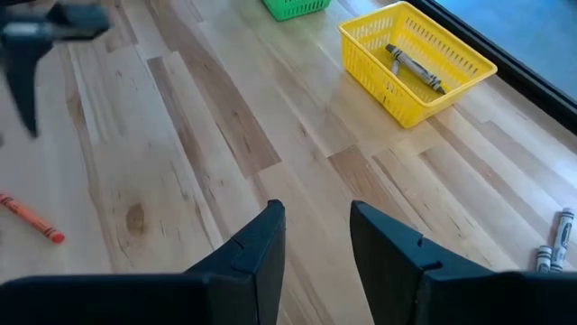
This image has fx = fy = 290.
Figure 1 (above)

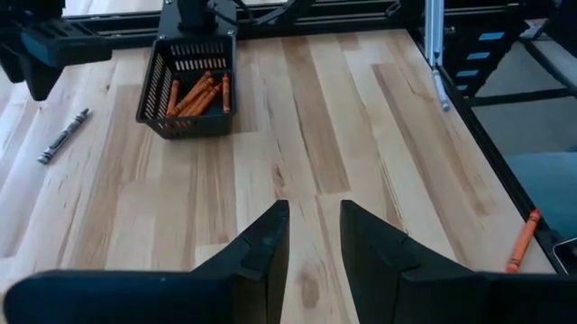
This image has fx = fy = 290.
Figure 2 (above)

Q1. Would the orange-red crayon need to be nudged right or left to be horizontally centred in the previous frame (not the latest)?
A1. right

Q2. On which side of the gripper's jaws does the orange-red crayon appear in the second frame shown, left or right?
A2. right

